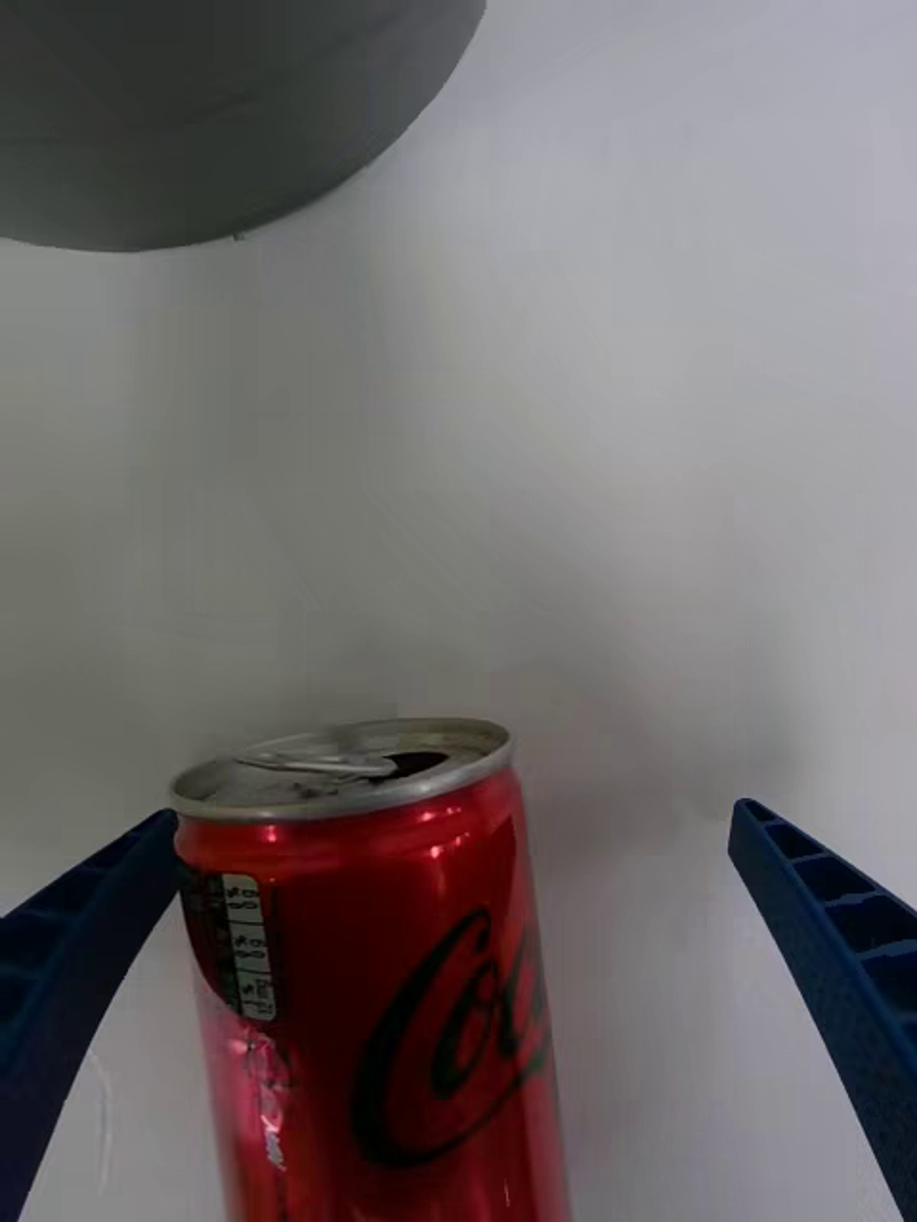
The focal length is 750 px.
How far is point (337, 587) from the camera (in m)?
0.14
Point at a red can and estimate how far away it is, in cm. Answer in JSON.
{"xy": [375, 953], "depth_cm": 9.1}
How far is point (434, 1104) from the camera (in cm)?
9.4
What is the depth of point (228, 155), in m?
0.11
